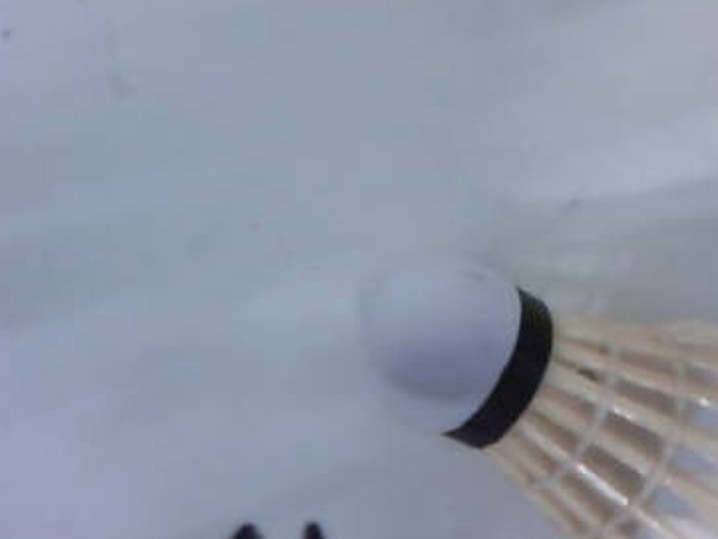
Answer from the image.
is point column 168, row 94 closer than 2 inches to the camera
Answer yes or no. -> no
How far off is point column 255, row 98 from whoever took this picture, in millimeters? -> Approximately 136 millimeters.
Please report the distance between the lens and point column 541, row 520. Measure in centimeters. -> That's 18.7 centimeters.
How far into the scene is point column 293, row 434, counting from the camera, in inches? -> Its depth is about 6.1 inches.
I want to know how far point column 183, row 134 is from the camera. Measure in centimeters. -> I'd estimate 13.2 centimeters.
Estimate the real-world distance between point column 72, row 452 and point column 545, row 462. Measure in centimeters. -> It comes to 7.2 centimeters.
